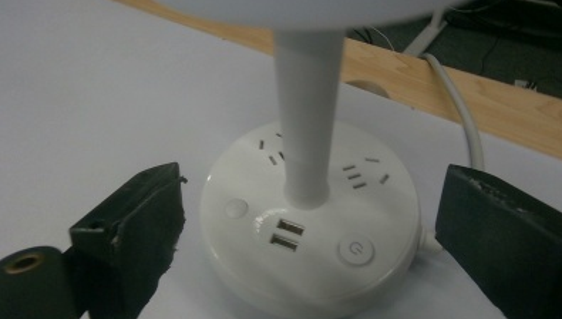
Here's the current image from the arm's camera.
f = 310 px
Question: Give the pixel coordinates of a thin white stem.
Answer: column 306, row 113

Question: From where the camera is, is point column 524, row 79 the more distant one compared to point column 60, row 232?
Answer: yes

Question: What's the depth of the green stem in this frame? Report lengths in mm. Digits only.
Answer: not in view

